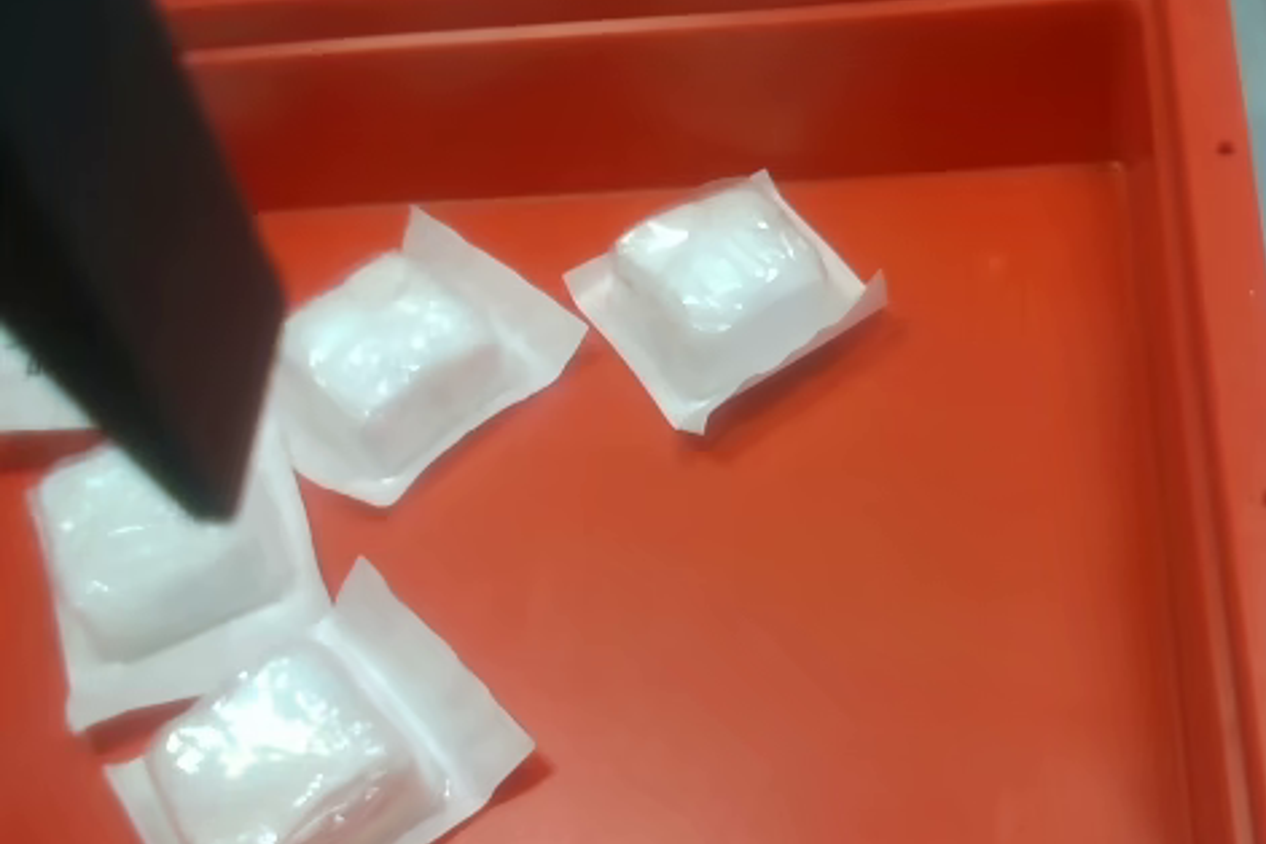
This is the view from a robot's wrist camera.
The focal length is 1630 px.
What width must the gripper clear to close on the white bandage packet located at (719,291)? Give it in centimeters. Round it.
I'd say 7 cm.
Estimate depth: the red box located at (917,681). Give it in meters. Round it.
0.41 m or so.
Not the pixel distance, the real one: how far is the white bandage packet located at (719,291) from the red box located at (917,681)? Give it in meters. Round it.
It's about 0.12 m.
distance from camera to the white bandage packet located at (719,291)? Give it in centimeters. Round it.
Its depth is about 45 cm.
